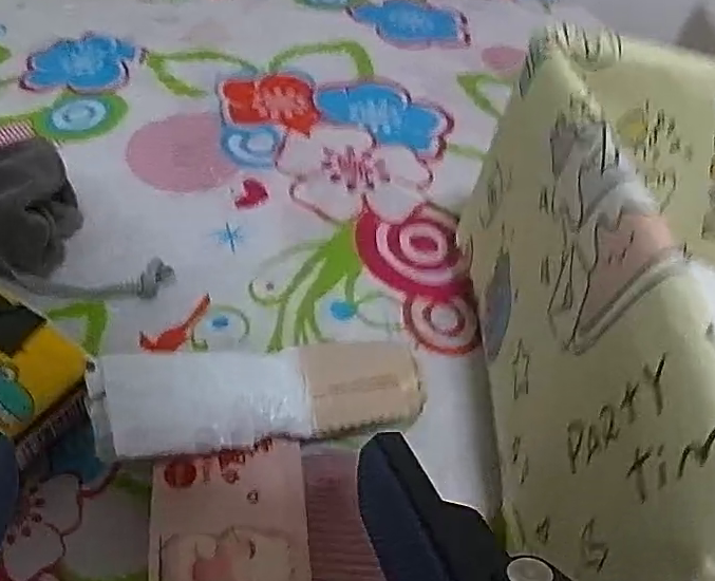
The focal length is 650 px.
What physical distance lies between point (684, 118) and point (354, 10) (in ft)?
0.984

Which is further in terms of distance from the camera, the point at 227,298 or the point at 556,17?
the point at 556,17

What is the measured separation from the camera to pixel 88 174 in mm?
265

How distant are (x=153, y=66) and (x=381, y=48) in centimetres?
14.0

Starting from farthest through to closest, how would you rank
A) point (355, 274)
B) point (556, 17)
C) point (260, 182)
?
point (556, 17)
point (260, 182)
point (355, 274)

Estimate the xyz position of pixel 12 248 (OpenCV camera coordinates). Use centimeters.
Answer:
(-11.5, -1.4, 19.7)

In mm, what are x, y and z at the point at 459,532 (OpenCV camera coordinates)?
(16, 34, 89)

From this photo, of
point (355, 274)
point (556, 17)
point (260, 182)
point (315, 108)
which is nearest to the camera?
point (355, 274)

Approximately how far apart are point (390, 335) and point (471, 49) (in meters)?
0.255

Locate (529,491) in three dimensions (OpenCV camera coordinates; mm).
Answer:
(45, 49, 153)

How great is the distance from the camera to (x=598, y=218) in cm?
12.7

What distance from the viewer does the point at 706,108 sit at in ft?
0.614

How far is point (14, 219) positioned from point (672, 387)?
19.5cm

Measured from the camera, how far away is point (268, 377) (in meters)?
0.173

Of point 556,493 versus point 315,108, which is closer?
point 556,493

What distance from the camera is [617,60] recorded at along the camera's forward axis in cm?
17.7

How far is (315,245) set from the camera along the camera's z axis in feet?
0.815

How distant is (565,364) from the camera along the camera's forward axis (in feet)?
0.455

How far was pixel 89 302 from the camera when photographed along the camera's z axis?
0.213 meters

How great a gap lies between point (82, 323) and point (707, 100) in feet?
0.733

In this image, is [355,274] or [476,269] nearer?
[476,269]

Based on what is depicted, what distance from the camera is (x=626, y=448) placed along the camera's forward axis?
113 millimetres

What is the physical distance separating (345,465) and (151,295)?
0.301ft
